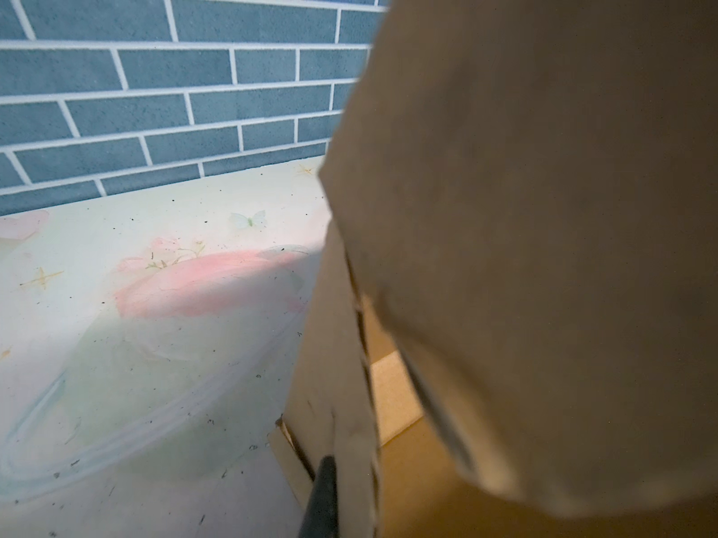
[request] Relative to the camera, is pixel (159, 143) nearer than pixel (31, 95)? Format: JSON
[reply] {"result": false}
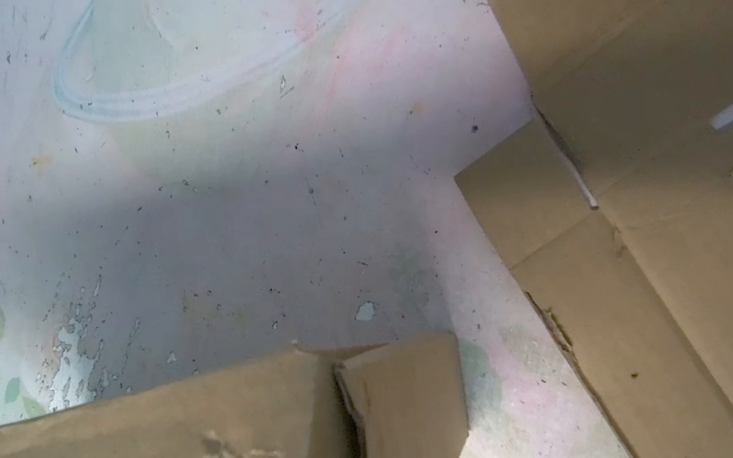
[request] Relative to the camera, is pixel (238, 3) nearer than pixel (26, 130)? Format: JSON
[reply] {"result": true}
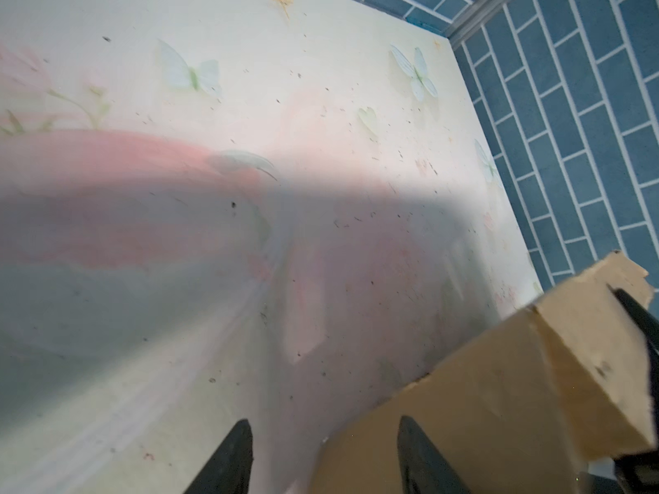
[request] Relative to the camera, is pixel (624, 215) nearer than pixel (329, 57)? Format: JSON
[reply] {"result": false}
